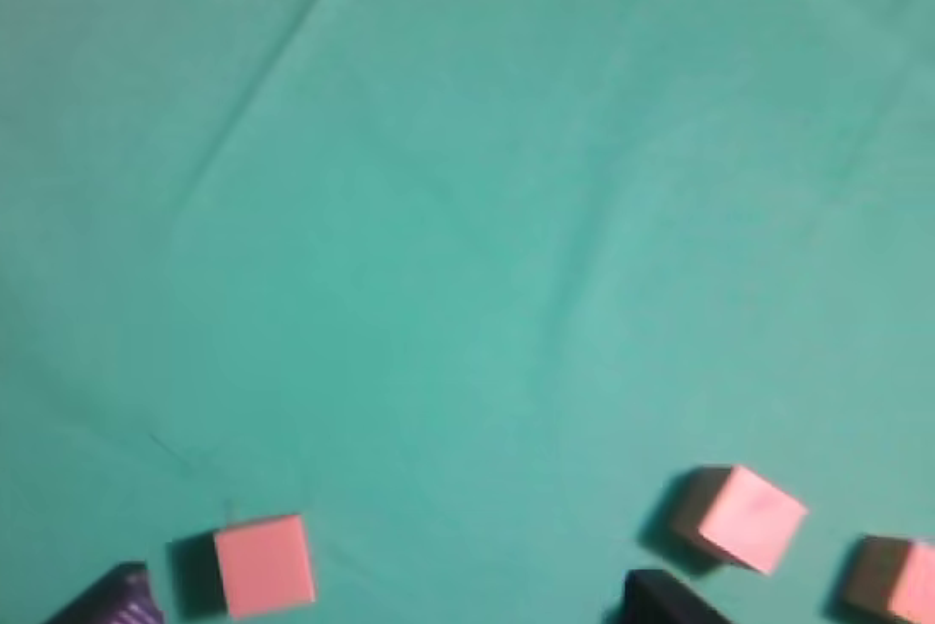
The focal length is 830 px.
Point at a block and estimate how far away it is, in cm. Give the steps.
Pixel: (263, 554)
Edges: (256, 522), (274, 611)
Size in pixels = √((274 - 256)² + (611 - 522)²) = 91 px
Physical size ≈ 3.0 cm
Depth = focal length × physical size / size in pixels = 830 × 3.0 / 91 = 27.4 cm
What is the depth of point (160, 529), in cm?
30.9
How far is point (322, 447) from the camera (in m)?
0.326
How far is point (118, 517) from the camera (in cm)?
30.6
